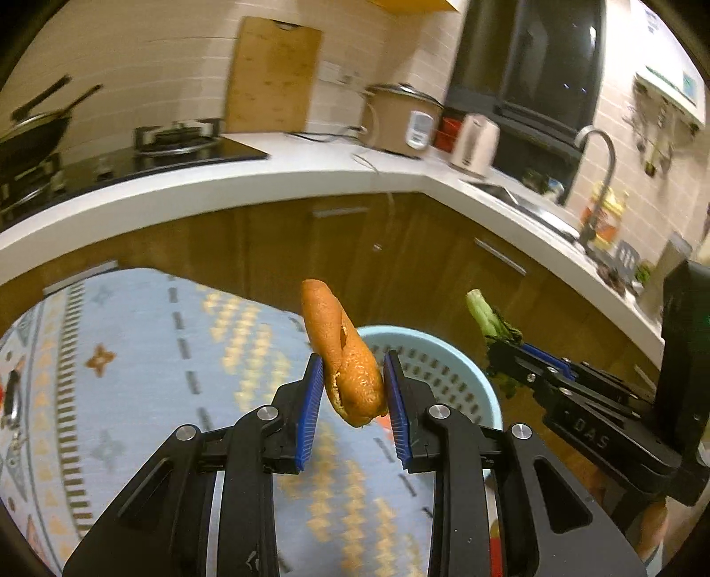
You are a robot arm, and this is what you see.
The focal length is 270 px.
Can you tell how far the point at column 440, row 347 is from the camera, in cm? Number only.

40.1

Can you tell how far the point at column 126, row 328 is from the camera, in cm? Number only.

21.8

Can you tell how far the point at column 209, row 456 is from the camera, in cm? Number only.

5.9

Can you tell how far the point at column 258, row 370 is from the camera, in cm? Number only.

23.1

Can you tell how far the point at column 388, row 115 is from the camera, in cm? Number only.

71.2

Can you tell how far the point at column 194, row 286 is from the camera, in cm? Number only.

28.8

